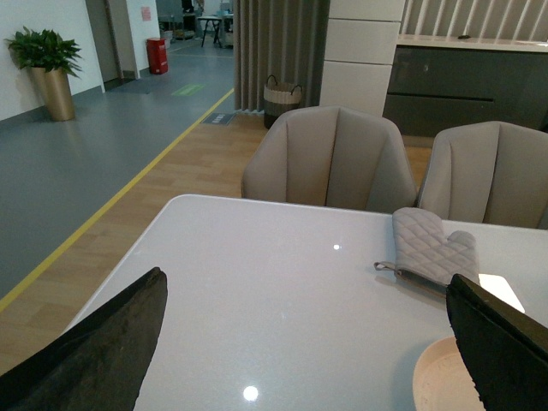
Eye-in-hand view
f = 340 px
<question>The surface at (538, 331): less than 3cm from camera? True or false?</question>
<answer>false</answer>
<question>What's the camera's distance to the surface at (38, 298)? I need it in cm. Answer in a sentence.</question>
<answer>The estimated depth of the surface at (38, 298) from the camera is 143.7cm.</answer>
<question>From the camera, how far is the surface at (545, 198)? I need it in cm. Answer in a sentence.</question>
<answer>The surface at (545, 198) lies at roughly 83.8cm from the camera.</answer>
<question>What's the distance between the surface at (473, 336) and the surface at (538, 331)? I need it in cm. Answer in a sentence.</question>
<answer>distance from the surface at (473, 336) to the surface at (538, 331) is roughly 1.6cm</answer>
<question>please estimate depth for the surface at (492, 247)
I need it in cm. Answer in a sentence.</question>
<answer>From the lens, the surface at (492, 247) is about 69.8cm away.</answer>
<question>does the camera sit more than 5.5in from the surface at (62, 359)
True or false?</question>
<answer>false</answer>
